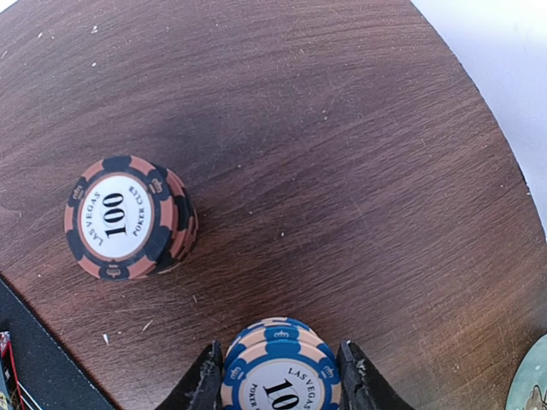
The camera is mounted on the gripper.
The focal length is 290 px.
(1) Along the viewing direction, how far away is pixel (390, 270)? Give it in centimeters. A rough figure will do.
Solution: 12cm
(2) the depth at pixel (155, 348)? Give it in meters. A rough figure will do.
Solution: 0.11m
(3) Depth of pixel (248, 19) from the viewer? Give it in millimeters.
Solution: 148mm
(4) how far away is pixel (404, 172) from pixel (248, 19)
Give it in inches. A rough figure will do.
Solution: 5in
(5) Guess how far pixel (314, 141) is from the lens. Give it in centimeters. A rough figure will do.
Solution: 13cm
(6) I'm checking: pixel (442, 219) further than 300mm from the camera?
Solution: no
